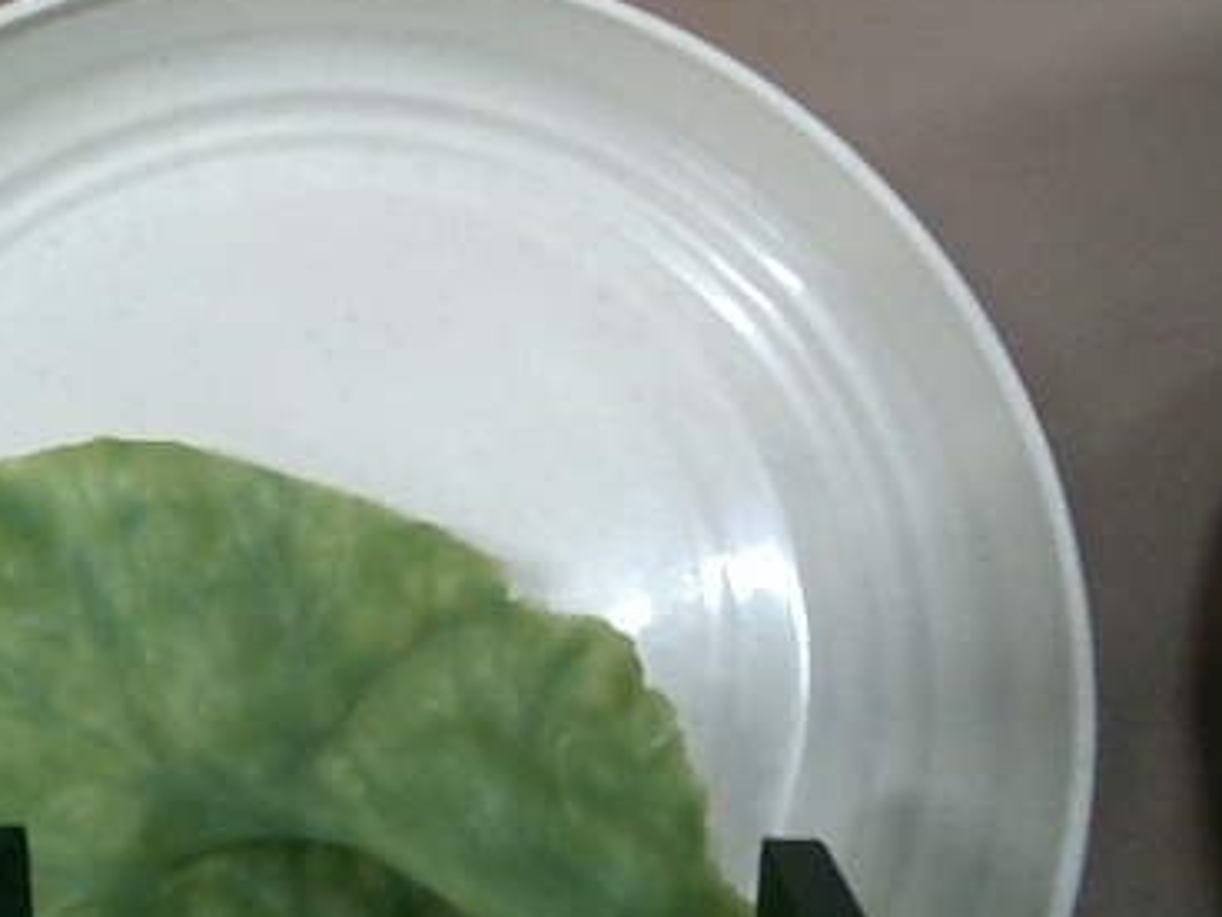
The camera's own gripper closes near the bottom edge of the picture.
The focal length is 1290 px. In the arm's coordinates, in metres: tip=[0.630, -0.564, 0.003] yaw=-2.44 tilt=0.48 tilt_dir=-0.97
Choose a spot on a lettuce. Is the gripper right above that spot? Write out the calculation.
Lettuce: at (217, 838)
Going straight down, the gripper lands at: (394, 903)
Offset right in the picture: about -0.022 m
Offset up in the picture: about 0.008 m
Picture right, in the arm's axes = (cos(yaw), sin(yaw)) = (cos(-2.44), sin(-2.44)) = (-0.764, -0.645)
Picture up, in the arm's axes = (-sin(yaw), cos(yaw)) = (0.645, -0.764)
Move = offset right * picture right + offset up * picture up = -0.022 * (-0.764, -0.645) + 0.008 * (0.645, -0.764) = (0.022, 0.008) m
Target = tip + move = (0.630, -0.564) + (0.022, 0.008) = (0.652, -0.556) m
Length of the move = sqrt(0.022^2 + 0.008^2) = 0.023 m
Lined up (within 0.02 m)? 0.023 >= 0.02, so no
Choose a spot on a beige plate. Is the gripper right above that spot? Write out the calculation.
Beige plate: at (400, 204)
Going straight down, the gripper lands at: (394, 903)
Offset right in the picture: about 0.001 m
Offset up in the picture: about 0.103 m
Picture right, in the arm's axes = (cos(yaw), sin(yaw)) = (cos(-2.44), sin(-2.44)) = (-0.764, -0.645)
Picture up, in the arm's axes = (-sin(yaw), cos(yaw)) = (0.645, -0.764)
Move = offset right * picture right + offset up * picture up = 0.001 * (-0.764, -0.645) + 0.103 * (0.645, -0.764) = (0.066, -0.079) m
Target = tip + move = (0.630, -0.564) + (0.066, -0.079) = (0.696, -0.643) m
Length of the move = sqrt(0.066^2 + (-0.079)^2) = 0.103 m
Lined up (within 0.02 m)? 0.103 >= 0.02, so no
